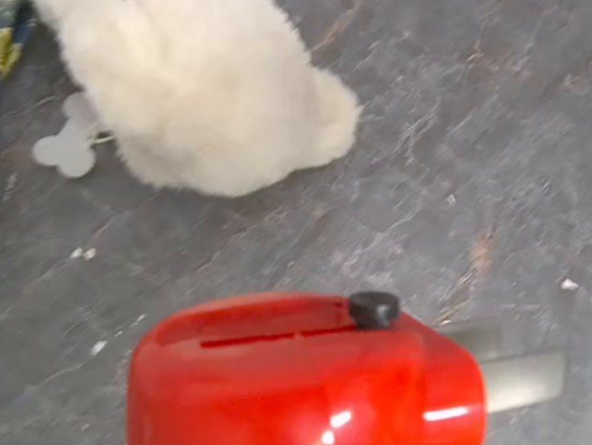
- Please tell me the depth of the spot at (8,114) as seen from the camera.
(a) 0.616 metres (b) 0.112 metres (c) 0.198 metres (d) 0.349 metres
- (d)
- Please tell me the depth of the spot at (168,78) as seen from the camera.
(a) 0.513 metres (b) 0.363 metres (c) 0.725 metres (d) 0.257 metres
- (d)
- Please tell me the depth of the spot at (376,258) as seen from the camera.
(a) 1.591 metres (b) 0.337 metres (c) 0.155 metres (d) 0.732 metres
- (b)
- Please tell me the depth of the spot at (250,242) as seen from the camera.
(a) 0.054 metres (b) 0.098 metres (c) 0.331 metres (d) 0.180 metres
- (c)
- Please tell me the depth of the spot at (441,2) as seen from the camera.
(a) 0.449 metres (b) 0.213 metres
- (a)
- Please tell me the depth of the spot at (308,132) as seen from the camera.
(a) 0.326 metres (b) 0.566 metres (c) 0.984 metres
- (a)
